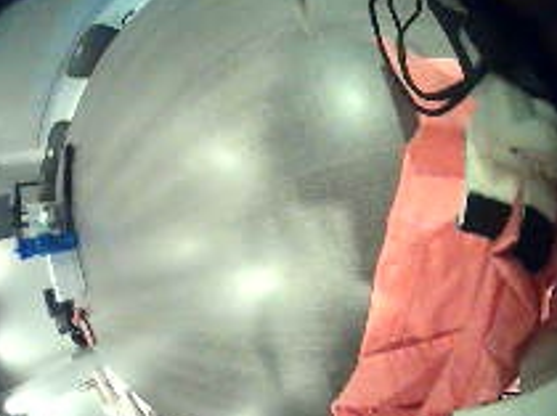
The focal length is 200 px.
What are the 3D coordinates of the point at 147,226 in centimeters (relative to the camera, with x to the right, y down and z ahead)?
(-19.2, 1.6, 25.8)

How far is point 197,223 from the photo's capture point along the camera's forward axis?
213mm

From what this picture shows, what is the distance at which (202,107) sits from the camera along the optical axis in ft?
0.722

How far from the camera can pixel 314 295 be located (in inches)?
6.05

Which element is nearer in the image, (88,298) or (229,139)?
(229,139)

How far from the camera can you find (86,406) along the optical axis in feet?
3.985

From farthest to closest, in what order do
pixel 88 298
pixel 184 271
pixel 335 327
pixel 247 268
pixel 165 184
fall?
pixel 88 298 > pixel 165 184 > pixel 184 271 > pixel 247 268 > pixel 335 327

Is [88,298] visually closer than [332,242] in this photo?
No

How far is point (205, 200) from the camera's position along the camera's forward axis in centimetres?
20.9

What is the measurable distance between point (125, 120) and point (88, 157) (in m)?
0.252

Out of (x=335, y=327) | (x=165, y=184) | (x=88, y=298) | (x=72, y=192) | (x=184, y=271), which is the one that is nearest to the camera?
(x=335, y=327)

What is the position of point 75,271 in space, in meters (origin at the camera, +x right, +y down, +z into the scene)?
(-0.683, 0.153, 0.438)

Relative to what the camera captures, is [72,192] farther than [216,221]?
Yes

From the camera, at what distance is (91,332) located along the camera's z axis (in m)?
0.497

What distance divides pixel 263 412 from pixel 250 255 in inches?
8.12

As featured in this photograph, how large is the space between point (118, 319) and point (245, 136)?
49.9cm

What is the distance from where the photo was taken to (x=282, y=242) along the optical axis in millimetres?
170

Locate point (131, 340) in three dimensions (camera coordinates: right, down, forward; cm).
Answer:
(-33.9, 28.1, 30.3)

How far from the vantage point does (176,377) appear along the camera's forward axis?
0.231m

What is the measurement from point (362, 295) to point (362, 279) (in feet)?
0.042

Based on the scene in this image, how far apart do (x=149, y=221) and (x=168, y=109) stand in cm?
16.1

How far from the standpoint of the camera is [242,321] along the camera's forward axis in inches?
7.11

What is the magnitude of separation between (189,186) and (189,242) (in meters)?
0.065
